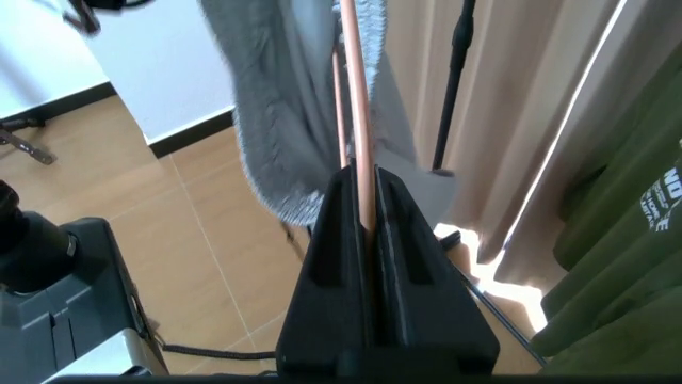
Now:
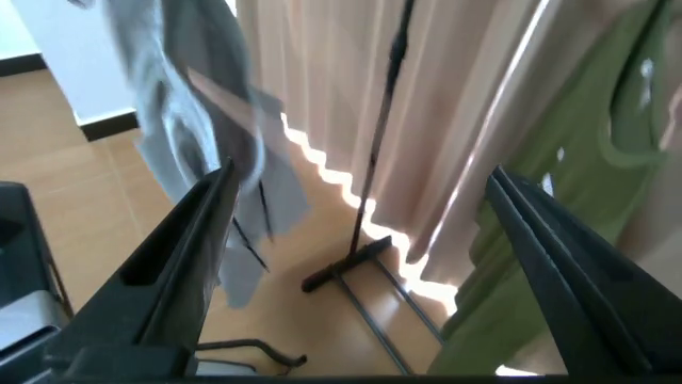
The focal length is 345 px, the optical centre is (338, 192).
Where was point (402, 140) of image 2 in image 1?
[467, 131]
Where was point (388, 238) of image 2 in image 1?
[455, 235]
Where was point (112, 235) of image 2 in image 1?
[184, 246]
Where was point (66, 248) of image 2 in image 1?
[146, 261]
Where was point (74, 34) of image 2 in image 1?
[136, 61]
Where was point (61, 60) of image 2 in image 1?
[127, 86]
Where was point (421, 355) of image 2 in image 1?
[504, 362]
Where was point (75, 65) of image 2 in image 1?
[139, 89]
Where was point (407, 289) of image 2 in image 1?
[481, 290]
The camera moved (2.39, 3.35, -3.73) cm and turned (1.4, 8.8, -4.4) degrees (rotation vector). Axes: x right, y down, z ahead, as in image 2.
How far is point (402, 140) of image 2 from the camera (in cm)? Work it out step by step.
Same point in image 1: (467, 131)
Lens distortion: small
With the camera's turn undone = (467, 131) rotated by (-1.4, -8.8, 4.4) degrees = (413, 150)
Disparity in x = 413 - 402 = 11 px
Pixels from centre = 413 - 338 = 75 px
Depth = (focal length × move right - pixels from centre × move ahead) / disparity = (345 × 2.39 - 75 × (-3.73)) / 11 = (824.55 - (-279.75)) / 11 = 1104.3 / 11 = 100.4 cm
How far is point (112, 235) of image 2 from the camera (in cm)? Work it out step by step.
Same point in image 1: (184, 246)
Lens distortion: small
With the camera's turn undone = (184, 246) rotated by (-1.4, -8.8, 4.4) degrees = (110, 245)
Disparity in y = 245 - 235 = 10 px
Pixels from centre = 245 - 192 = 53 px
Depth = (focal length × move down - pixels from centre × move ahead) / disparity = (345 × 3.35 - 53 × (-3.73)) / 10 = (1155.75 - (-197.69)) / 10 = 1353.44 / 10 = 135.3 cm
